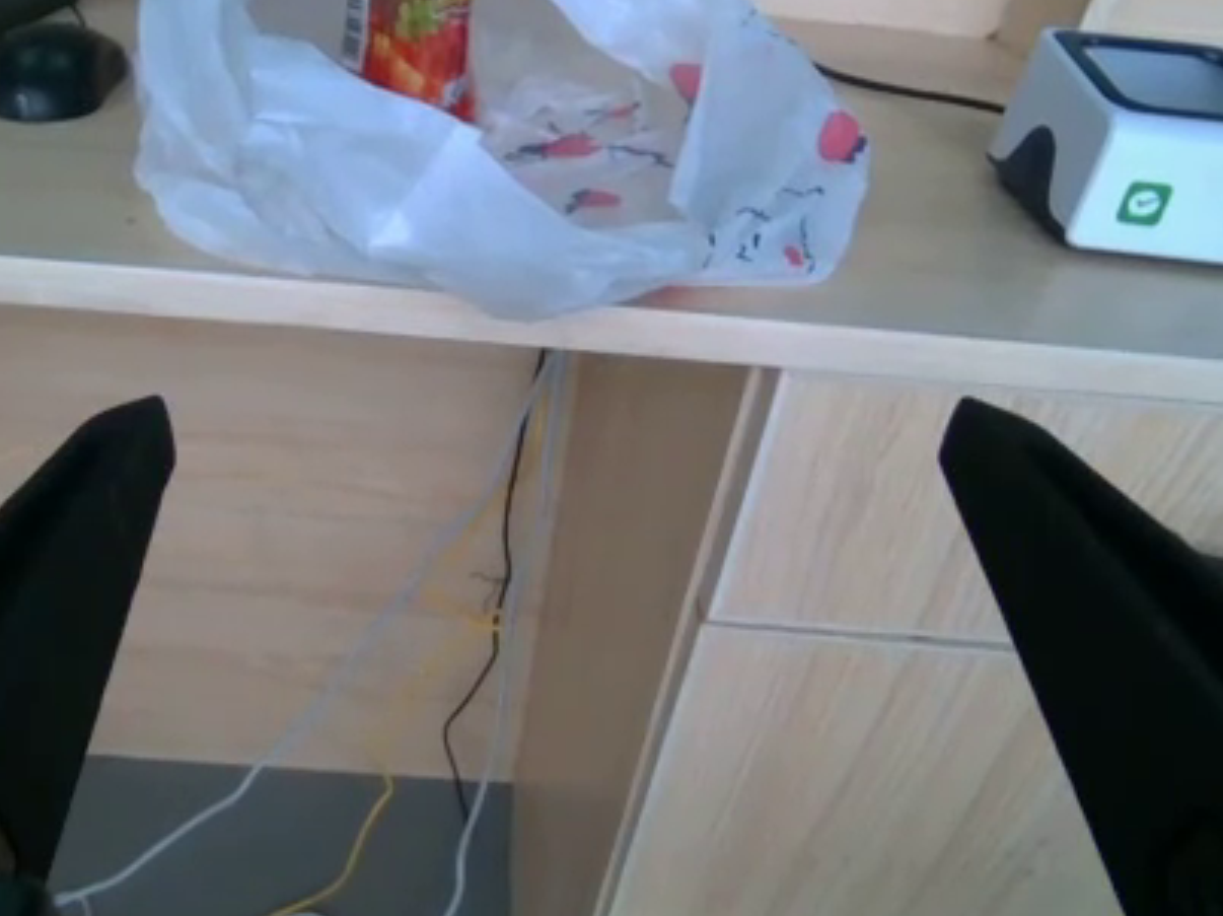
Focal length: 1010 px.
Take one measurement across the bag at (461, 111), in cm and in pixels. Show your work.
True size ≈ 27.8 cm
Edge pixels: (144, 111), (844, 111)
Size in pixels = 844 − 144 = 700 px
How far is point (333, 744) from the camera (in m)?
1.238
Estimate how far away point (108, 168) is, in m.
0.418
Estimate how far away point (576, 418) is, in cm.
83.1
